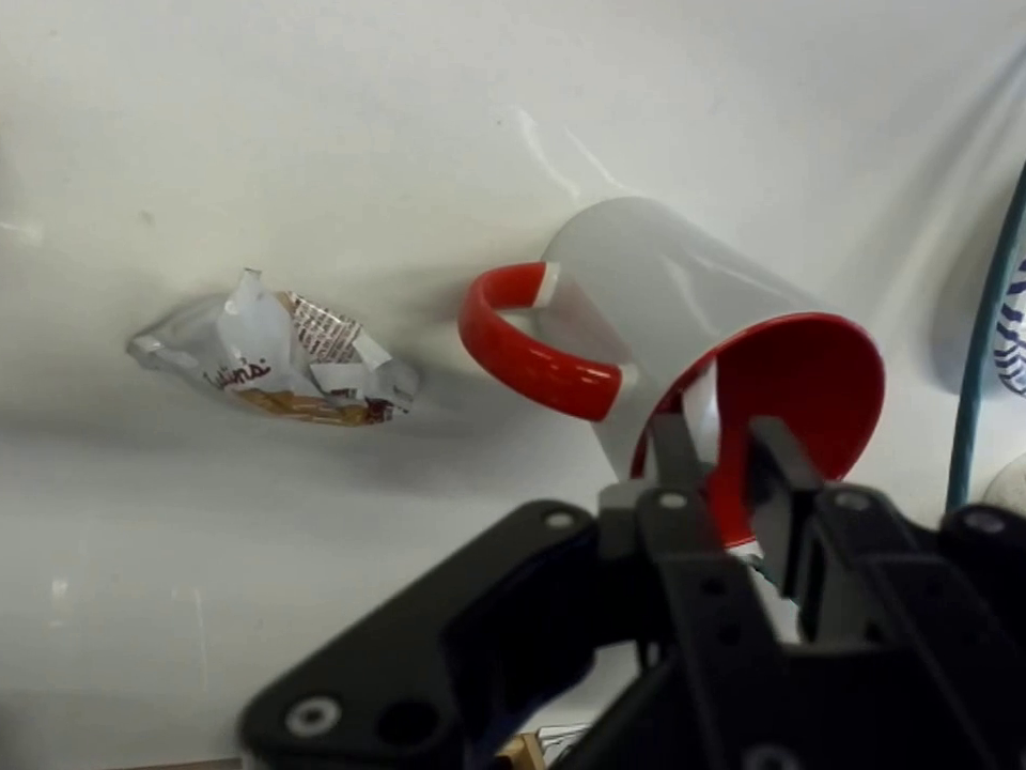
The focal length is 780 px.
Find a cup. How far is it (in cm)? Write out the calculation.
Location: (655, 306)
Endpoints: (609, 459), (738, 253)
Apparent size = √((738 − 609)² + (459 − 253)²) = 243 px
Actual size ≈ 8.0 cm
Depth = focal length × actual size / apparent size = 780 × 8.0 / 243 = 25.7 cm
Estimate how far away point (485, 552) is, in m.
0.112
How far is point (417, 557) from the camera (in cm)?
36.4
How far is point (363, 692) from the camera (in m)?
0.086
